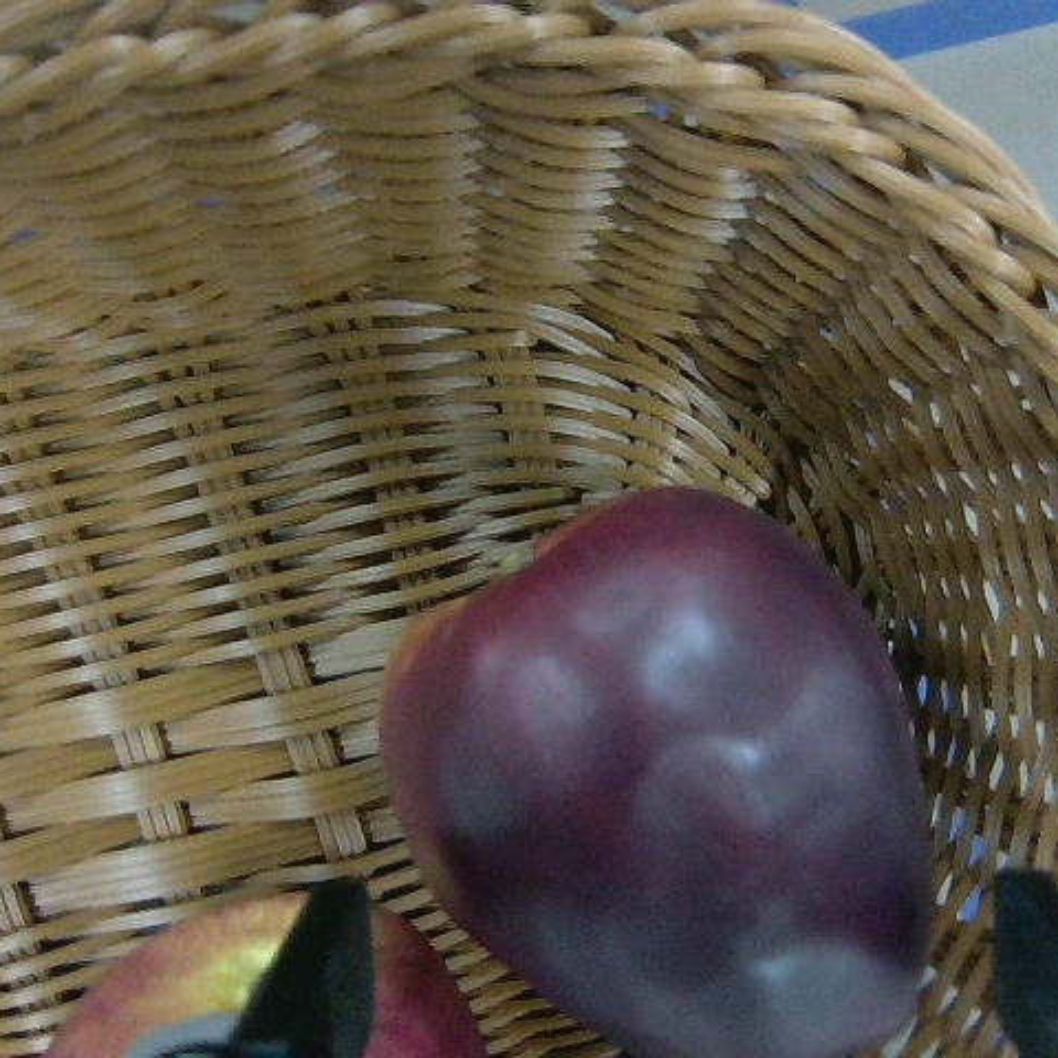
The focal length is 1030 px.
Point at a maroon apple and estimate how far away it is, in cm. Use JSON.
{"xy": [651, 759], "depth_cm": 14.1}
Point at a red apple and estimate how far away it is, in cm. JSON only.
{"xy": [201, 968], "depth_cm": 17.5}
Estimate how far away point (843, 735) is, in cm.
14.9
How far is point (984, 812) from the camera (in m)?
0.202
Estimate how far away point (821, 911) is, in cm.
14.9
